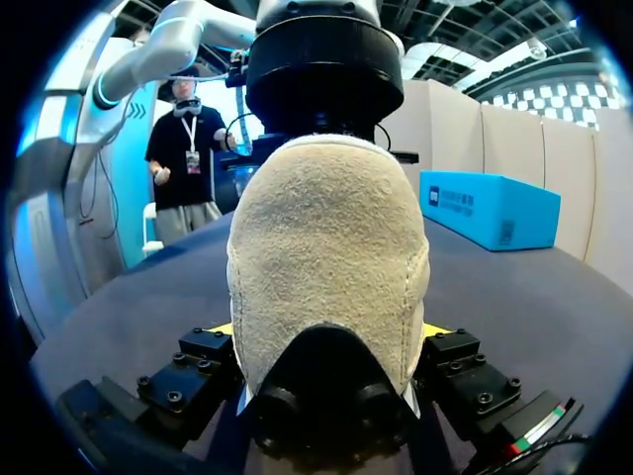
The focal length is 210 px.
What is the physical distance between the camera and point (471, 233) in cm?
36.5

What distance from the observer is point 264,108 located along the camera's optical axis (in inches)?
3.06

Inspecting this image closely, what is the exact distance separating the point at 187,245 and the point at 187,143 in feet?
2.709

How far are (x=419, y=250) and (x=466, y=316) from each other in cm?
14.7

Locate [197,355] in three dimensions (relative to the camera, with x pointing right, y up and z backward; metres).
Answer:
(-0.055, -0.047, -0.064)

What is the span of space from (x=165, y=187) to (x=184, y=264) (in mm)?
866

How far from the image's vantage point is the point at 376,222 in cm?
6.1

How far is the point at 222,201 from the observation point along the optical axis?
1814 mm

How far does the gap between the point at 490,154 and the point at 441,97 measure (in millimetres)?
849

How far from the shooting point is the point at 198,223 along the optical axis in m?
0.967

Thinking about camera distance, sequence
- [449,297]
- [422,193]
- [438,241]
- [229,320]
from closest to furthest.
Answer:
[229,320], [449,297], [438,241], [422,193]

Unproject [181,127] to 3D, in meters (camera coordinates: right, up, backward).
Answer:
(-0.761, 0.596, -0.738)

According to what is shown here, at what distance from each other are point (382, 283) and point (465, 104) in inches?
94.03

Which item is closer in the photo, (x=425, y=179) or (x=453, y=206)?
(x=453, y=206)

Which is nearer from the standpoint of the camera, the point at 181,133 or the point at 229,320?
the point at 229,320

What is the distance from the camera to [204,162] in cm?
92.5

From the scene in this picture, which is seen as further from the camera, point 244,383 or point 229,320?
point 229,320

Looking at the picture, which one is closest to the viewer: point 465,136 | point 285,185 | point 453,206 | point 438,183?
point 285,185

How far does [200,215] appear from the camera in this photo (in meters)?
0.968

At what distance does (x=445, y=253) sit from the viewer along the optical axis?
305 mm

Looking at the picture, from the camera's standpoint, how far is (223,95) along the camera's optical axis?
128.6 cm

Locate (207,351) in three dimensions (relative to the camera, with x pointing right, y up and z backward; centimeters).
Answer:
(-5.0, -4.4, -6.6)

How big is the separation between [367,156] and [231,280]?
6.0cm
